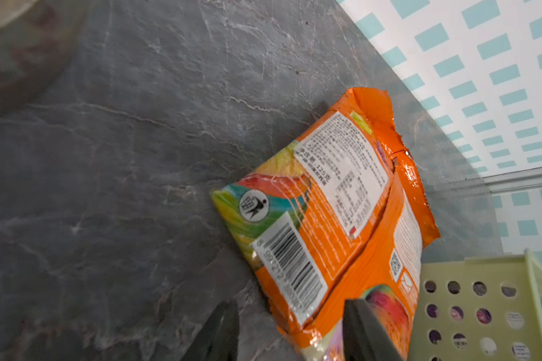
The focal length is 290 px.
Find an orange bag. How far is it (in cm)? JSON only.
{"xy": [332, 226], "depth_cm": 13.1}
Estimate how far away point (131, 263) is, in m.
0.095
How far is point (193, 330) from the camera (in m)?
0.105
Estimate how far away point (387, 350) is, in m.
0.070
